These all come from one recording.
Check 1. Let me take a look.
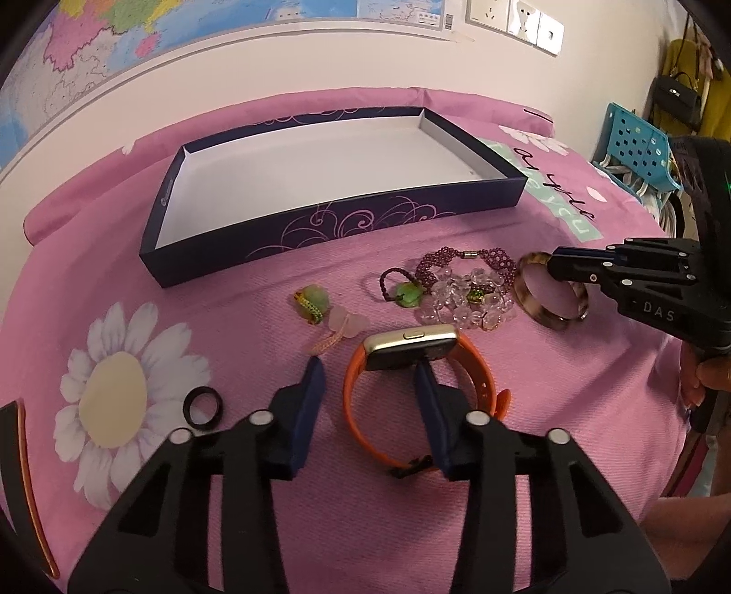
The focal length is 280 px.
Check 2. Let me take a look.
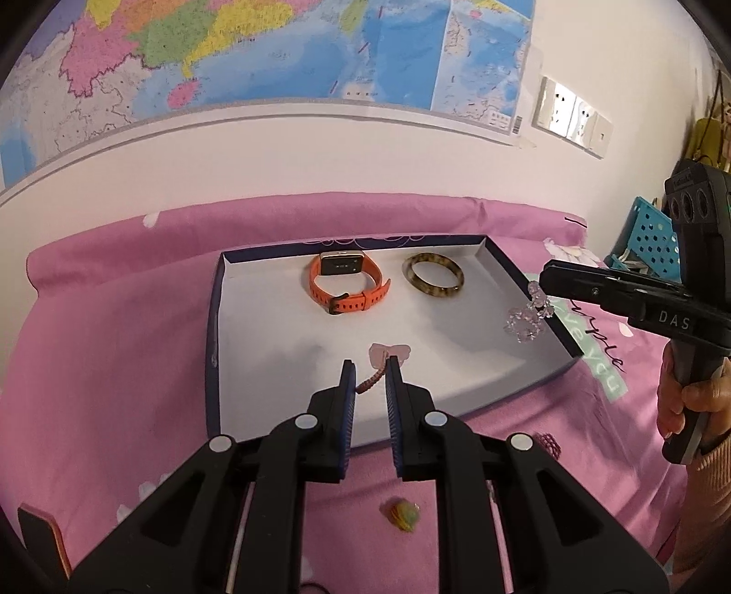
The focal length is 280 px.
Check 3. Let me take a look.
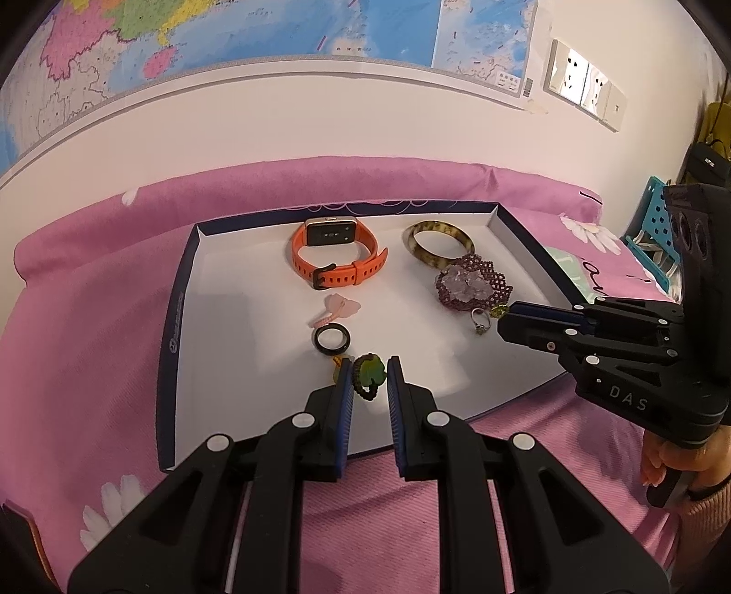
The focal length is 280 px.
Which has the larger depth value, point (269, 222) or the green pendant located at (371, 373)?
point (269, 222)
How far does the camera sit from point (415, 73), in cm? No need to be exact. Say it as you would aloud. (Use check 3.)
twenty-two centimetres
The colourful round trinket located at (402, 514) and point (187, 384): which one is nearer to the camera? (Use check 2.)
the colourful round trinket located at (402, 514)
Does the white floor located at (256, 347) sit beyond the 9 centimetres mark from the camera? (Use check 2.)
yes
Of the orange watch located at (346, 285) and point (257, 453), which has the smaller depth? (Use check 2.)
point (257, 453)
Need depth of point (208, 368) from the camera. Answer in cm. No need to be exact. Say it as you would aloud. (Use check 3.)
fourteen centimetres
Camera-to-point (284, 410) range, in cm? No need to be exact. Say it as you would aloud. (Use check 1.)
eight centimetres
